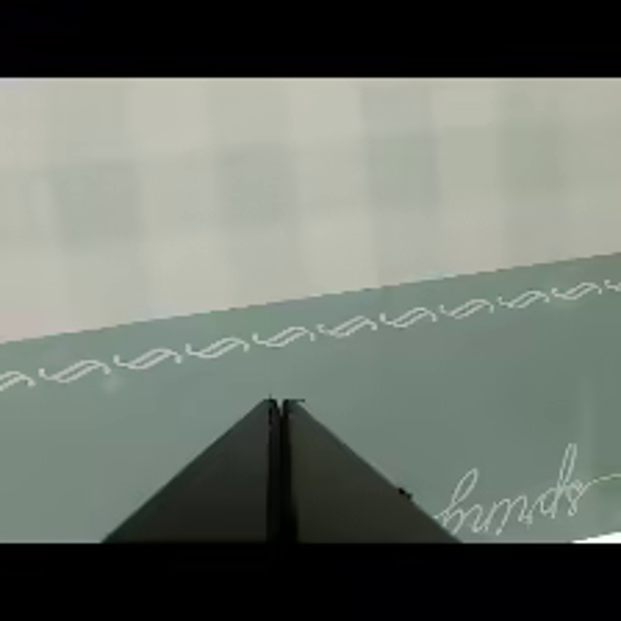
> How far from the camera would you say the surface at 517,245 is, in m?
Roughly 0.367 m.
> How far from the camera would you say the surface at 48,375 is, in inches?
Around 12.4 in.
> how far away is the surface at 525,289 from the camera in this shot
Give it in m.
I'd estimate 0.371 m.
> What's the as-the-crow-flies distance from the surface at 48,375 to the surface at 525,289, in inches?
approx 10.1 in
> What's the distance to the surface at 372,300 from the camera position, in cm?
Approximately 35.0 cm.
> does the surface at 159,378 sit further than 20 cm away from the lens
yes
